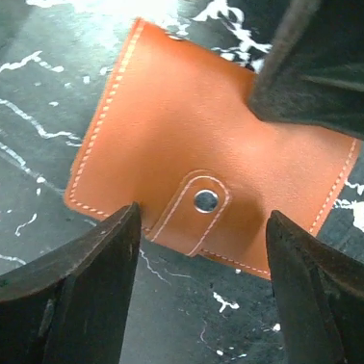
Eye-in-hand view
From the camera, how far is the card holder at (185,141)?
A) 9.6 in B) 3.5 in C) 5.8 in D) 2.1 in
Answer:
C) 5.8 in
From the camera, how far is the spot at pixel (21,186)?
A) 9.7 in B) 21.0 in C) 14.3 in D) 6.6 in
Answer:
D) 6.6 in
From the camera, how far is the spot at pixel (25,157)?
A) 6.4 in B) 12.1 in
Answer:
A) 6.4 in
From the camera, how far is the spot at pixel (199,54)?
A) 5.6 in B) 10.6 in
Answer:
A) 5.6 in
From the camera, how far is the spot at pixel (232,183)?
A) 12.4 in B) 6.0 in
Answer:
B) 6.0 in
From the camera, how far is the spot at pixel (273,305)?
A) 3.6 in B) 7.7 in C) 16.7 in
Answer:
B) 7.7 in
